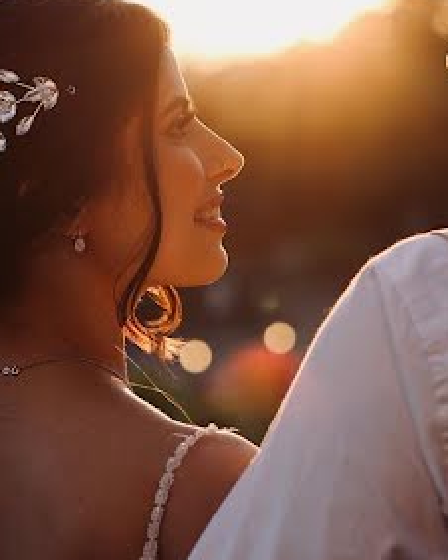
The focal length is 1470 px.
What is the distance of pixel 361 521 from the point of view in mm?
1572

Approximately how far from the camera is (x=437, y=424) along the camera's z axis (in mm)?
1561

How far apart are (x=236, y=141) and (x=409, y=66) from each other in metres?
6.52

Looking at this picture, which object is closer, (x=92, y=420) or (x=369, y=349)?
(x=369, y=349)

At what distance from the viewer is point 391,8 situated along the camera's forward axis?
48.7 meters

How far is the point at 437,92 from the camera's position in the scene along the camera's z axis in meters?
46.1

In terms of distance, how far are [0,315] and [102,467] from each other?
39cm

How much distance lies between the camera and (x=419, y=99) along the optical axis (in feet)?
151

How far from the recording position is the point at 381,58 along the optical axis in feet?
155

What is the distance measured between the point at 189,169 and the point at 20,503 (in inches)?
31.8

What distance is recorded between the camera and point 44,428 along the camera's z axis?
8.30 feet

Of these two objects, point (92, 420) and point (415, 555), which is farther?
point (92, 420)

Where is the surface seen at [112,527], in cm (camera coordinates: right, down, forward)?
(-19, 41, 249)

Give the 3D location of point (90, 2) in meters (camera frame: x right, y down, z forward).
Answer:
(-0.27, -0.57, 2.98)

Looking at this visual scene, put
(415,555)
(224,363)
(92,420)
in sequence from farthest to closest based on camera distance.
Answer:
(224,363)
(92,420)
(415,555)

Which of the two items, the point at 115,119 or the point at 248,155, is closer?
the point at 115,119

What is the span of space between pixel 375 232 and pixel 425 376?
155 ft

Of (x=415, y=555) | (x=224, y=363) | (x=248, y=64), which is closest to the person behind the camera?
(x=415, y=555)

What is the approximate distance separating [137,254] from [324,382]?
1351mm

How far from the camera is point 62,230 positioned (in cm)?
282

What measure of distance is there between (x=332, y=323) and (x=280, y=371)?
16587 millimetres

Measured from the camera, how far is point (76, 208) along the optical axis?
9.28ft

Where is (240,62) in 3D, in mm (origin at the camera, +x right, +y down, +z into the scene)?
(505, -6671, 44603)
